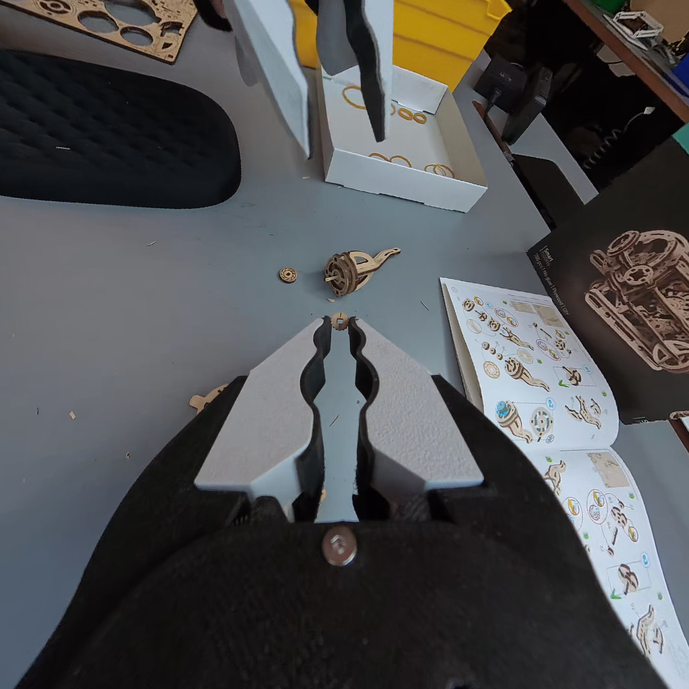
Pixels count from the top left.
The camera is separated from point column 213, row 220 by 223 millimeters.
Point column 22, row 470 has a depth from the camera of 136 millimeters.
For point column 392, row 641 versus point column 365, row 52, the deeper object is point column 365, row 52.
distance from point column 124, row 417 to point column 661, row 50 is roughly 2490 millimeters
